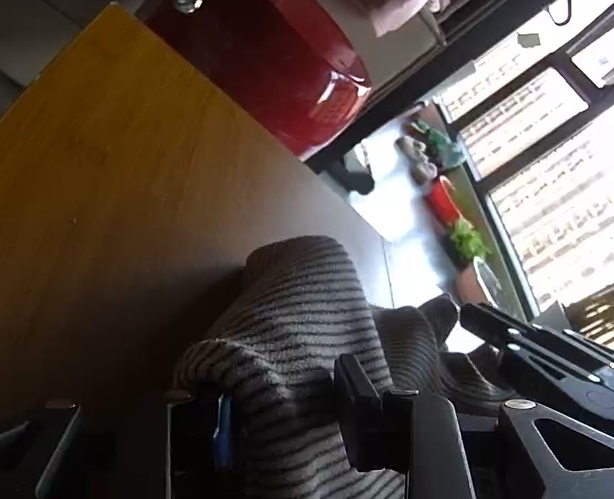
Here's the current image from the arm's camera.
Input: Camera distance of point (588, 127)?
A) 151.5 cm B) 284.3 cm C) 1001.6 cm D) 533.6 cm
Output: B)
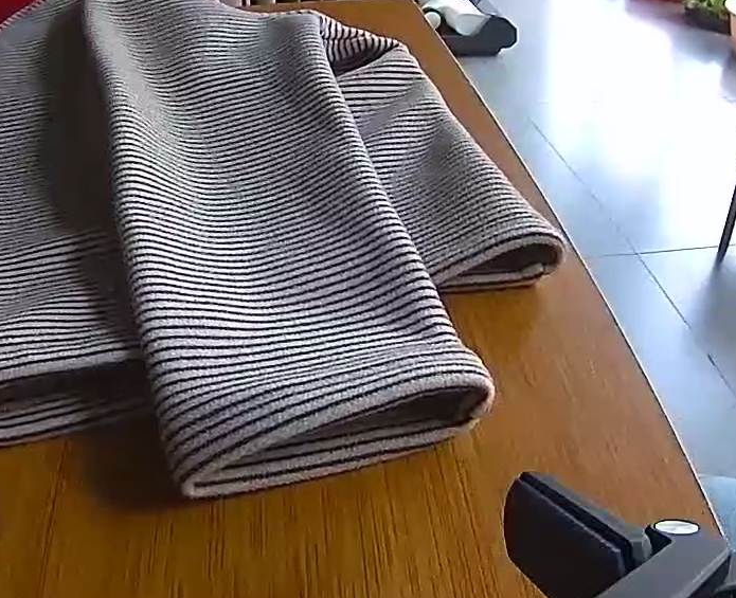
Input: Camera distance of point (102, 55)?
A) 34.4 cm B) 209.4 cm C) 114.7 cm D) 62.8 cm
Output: A)
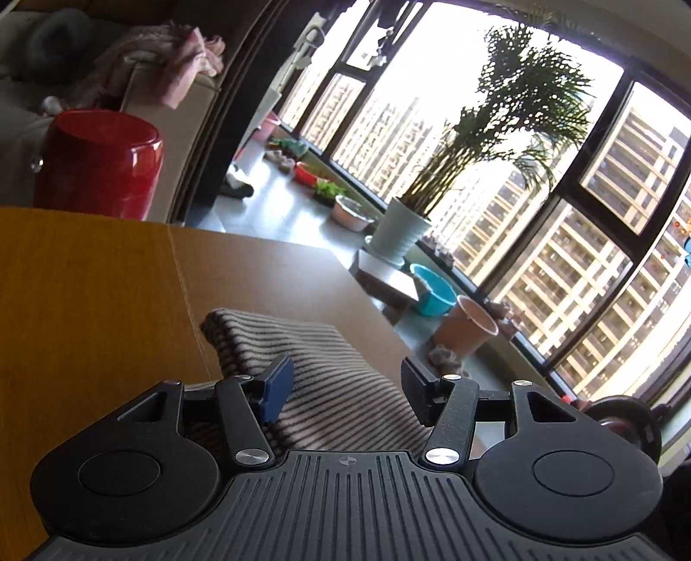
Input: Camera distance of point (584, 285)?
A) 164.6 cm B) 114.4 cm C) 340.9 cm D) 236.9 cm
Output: A)
